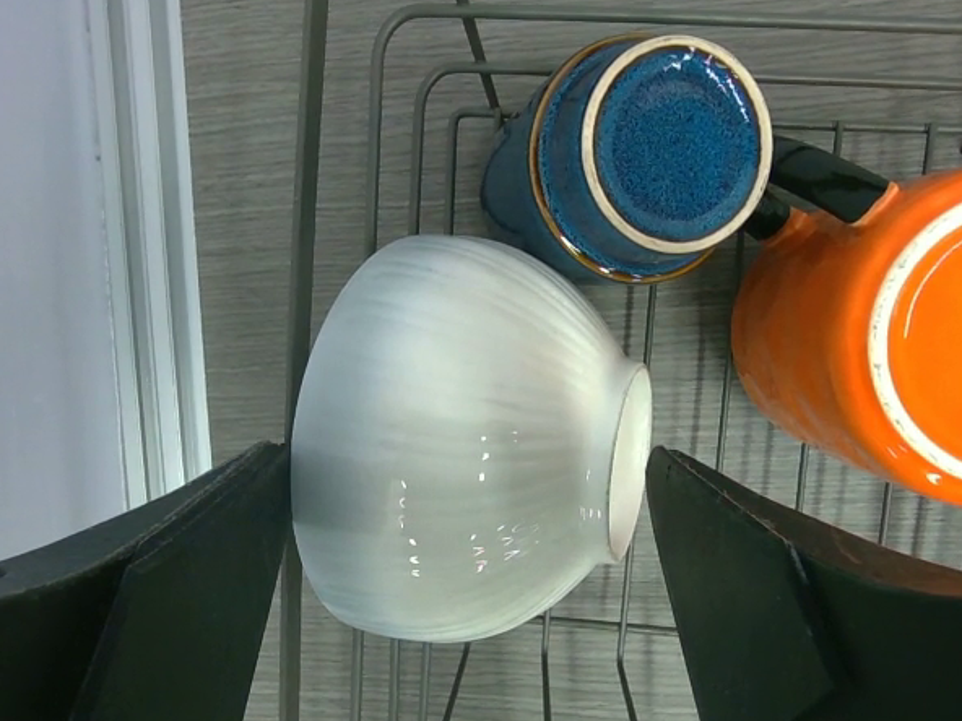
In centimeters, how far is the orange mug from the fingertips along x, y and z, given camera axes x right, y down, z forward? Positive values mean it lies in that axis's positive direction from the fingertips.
(9.1, -3.5, -0.4)
